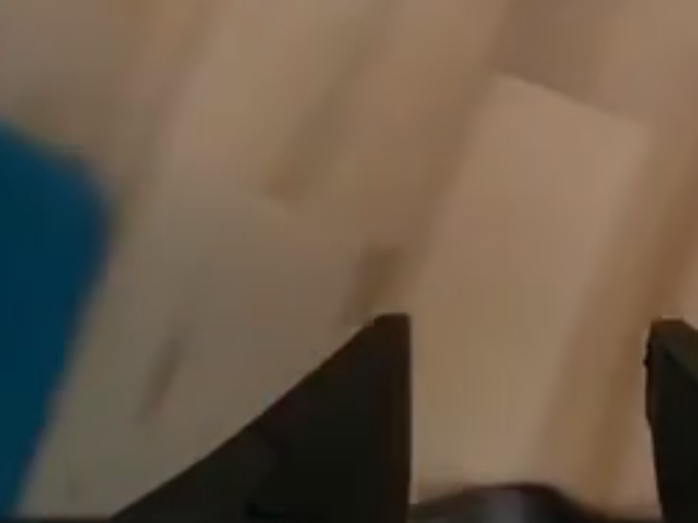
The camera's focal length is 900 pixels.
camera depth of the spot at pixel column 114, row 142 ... 231 mm
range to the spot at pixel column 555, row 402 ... 216 mm
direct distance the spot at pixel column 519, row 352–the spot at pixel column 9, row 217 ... 131 mm
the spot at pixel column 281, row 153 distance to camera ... 225 mm
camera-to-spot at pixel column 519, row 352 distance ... 217 mm
